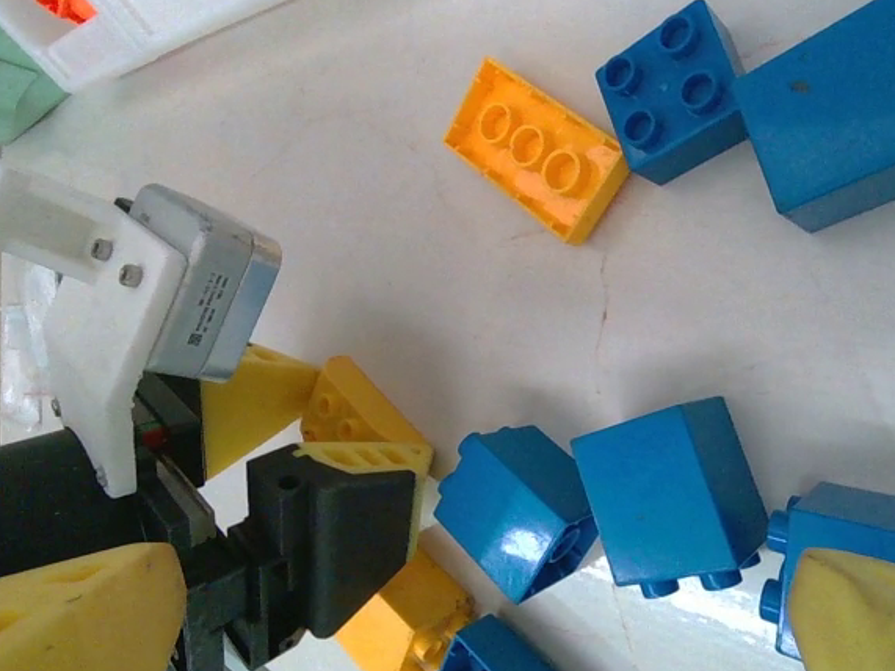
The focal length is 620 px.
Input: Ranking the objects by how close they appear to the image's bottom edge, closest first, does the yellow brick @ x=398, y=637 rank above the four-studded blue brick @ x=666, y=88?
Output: yes
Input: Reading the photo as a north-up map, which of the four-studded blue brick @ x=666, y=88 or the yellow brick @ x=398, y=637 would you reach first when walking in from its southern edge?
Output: the yellow brick
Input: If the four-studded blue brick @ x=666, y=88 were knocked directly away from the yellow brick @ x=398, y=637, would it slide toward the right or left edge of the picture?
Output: right
